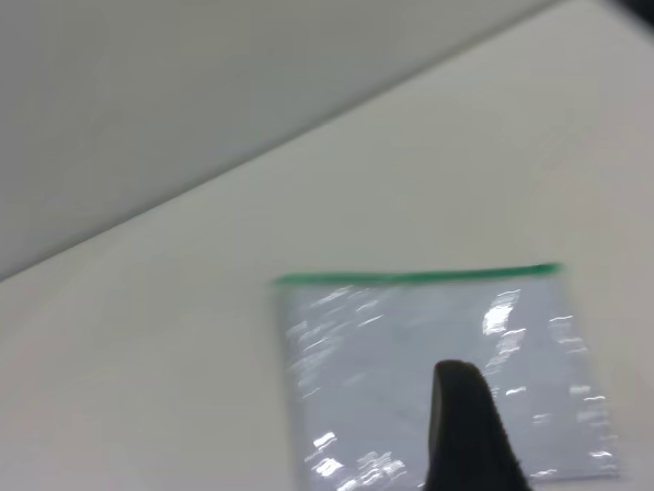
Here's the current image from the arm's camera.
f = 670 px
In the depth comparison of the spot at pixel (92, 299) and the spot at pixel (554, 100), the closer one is the spot at pixel (92, 299).
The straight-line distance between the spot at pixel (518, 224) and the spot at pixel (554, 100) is 0.179 m.
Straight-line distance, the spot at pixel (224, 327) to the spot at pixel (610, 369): 0.343 m.
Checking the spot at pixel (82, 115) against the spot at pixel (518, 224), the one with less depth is the spot at pixel (82, 115).
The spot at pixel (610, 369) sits 0.581 m from the camera.
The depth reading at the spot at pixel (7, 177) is 0.585 m.
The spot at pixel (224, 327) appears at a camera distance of 0.619 m.
